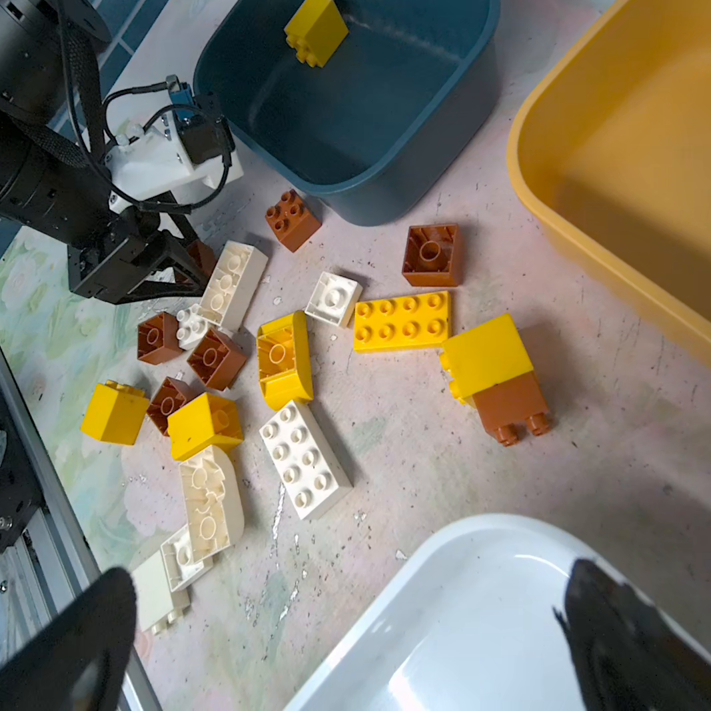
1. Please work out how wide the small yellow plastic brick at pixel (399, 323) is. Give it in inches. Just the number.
1.2
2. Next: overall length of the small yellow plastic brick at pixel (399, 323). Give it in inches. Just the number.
2.4
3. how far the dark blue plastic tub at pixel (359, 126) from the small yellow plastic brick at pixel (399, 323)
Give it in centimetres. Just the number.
17.2
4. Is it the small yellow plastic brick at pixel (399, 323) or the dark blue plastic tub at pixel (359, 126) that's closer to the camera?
small yellow plastic brick
